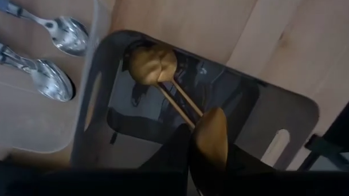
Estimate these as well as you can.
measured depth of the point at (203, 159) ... 77 mm
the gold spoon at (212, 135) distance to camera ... 77 mm
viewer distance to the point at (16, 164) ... 227 mm
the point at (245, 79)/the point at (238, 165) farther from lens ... the point at (245, 79)
